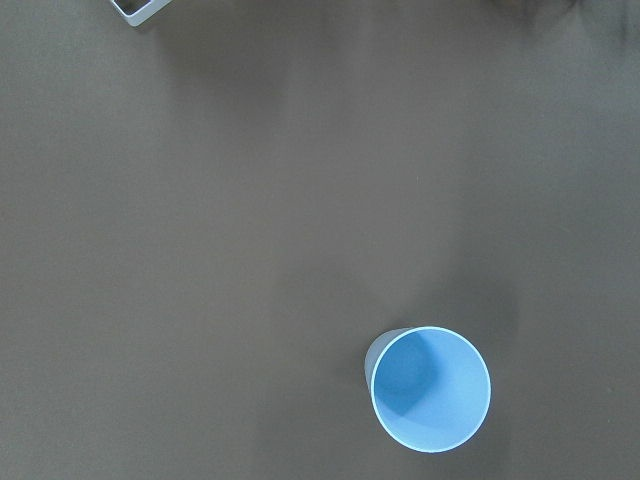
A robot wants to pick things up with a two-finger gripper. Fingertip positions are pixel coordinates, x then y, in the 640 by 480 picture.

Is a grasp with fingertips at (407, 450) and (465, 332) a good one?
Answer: Yes

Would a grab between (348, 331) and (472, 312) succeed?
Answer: No

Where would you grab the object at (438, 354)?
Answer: [[382, 436], [456, 327]]

